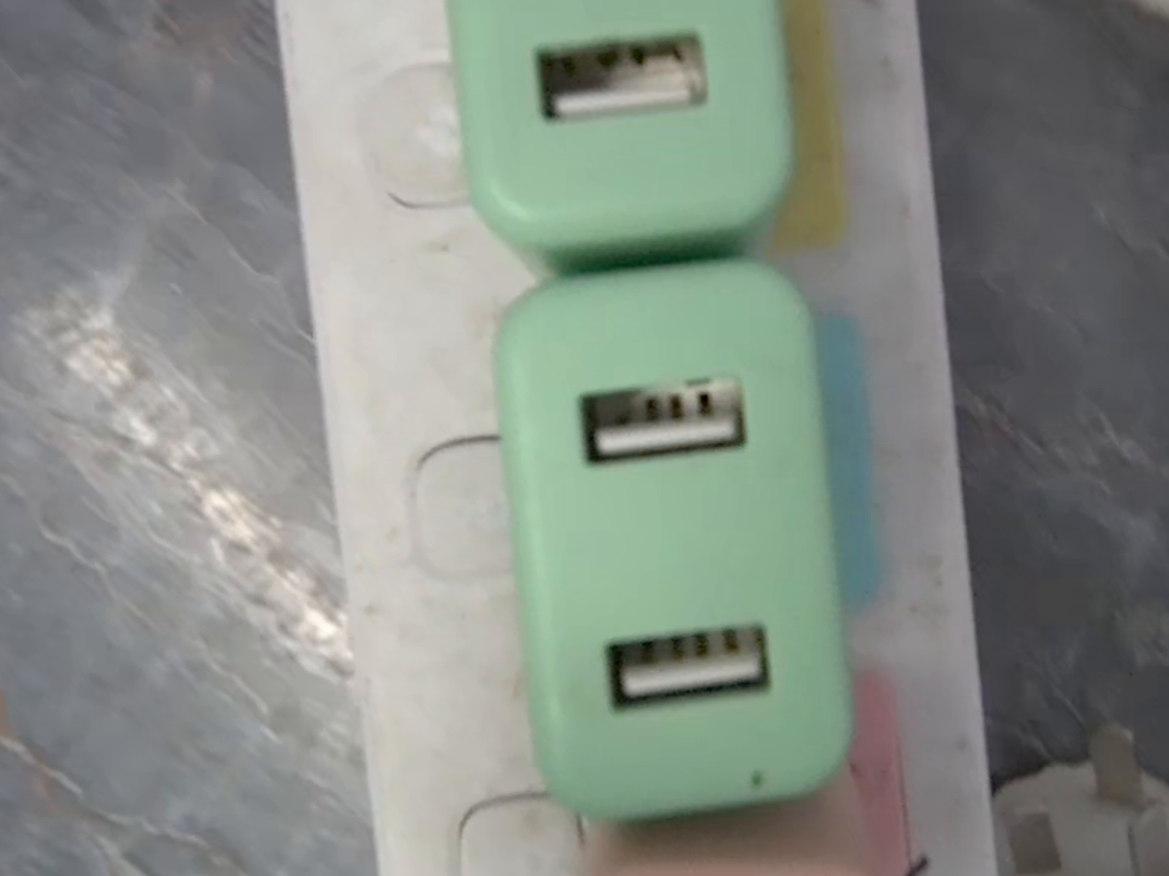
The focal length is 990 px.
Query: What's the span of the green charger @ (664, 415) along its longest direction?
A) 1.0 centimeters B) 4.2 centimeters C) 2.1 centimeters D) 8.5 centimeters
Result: B) 4.2 centimeters
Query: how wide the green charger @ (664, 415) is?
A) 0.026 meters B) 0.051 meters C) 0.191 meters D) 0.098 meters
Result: A) 0.026 meters
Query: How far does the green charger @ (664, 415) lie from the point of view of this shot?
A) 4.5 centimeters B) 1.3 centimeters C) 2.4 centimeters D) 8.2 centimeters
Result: D) 8.2 centimeters
